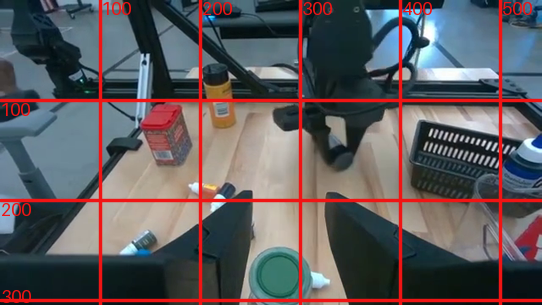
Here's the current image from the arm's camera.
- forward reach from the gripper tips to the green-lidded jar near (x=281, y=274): 6 cm
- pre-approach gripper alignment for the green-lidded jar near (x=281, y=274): 0 cm to the left, 9 cm down
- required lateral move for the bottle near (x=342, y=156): right
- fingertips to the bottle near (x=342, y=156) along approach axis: 29 cm
